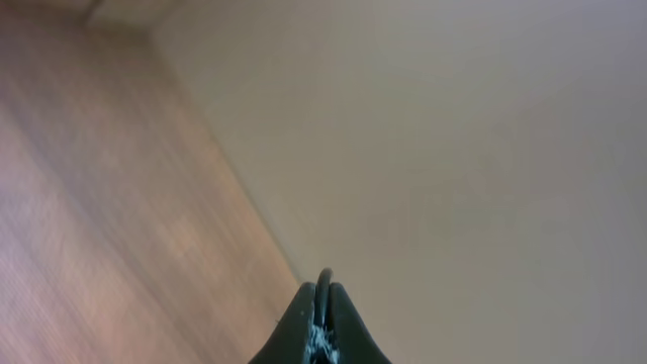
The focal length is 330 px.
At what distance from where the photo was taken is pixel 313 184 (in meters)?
0.564

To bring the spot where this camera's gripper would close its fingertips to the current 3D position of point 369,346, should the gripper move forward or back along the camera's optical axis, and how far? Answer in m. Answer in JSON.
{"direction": "back", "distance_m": 0.036}

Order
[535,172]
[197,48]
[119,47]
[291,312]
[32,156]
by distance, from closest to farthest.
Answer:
[291,312] → [32,156] → [535,172] → [119,47] → [197,48]

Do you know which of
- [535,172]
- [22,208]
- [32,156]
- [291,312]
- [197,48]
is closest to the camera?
[291,312]

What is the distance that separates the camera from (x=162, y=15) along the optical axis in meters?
0.535

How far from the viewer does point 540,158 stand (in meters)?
0.448

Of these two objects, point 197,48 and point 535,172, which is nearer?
point 535,172

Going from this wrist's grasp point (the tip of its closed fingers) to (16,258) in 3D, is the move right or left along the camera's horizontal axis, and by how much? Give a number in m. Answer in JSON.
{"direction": "left", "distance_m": 0.273}

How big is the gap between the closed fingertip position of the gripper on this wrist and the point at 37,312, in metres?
0.324

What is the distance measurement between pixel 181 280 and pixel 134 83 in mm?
305

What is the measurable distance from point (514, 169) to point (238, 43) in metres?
0.463

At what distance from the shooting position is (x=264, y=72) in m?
0.531

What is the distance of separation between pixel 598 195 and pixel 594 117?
0.350 feet

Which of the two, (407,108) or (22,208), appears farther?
(407,108)

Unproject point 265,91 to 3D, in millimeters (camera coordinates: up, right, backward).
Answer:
(151, -97, -540)

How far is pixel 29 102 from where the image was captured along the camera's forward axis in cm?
35.5

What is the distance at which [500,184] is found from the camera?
0.473 metres

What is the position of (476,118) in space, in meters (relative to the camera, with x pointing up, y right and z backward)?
(0.090, 0.214, -0.457)

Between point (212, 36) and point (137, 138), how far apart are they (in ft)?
0.694

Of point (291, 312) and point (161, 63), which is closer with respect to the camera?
point (291, 312)

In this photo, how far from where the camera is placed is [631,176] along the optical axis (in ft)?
1.388

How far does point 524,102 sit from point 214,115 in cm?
48.4

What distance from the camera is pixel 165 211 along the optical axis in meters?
0.440

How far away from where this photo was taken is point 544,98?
426 millimetres

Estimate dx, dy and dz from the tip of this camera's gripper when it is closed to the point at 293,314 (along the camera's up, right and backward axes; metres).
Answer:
(0.005, -0.006, 0.024)

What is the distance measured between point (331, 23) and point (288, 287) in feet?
1.443

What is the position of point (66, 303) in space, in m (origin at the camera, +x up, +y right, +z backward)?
(-0.114, -0.243, -0.305)
